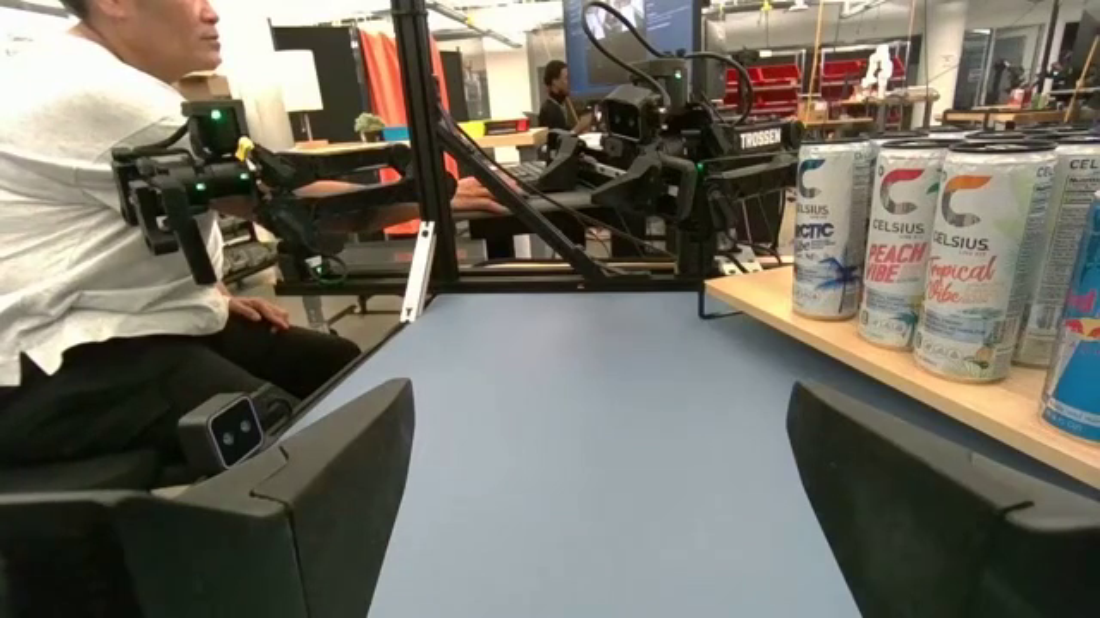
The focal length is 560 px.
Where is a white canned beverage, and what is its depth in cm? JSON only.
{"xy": [834, 162], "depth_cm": 47.1}
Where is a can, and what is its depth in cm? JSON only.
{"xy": [999, 172], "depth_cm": 33.1}
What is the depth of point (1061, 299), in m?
0.375
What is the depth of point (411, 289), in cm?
73.8
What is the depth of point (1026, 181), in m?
0.331
